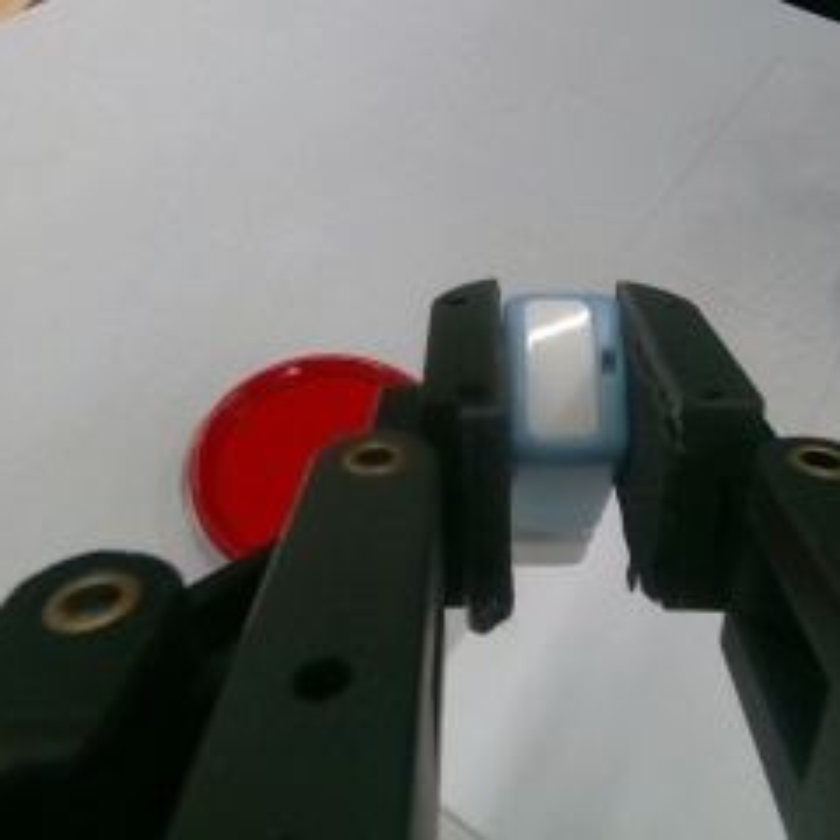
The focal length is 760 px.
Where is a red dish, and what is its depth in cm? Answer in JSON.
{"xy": [281, 449], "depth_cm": 21.8}
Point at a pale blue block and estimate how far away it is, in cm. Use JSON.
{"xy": [561, 386], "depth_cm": 10.3}
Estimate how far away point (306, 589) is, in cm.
6.2
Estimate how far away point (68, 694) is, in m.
0.052
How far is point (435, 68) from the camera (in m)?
0.360
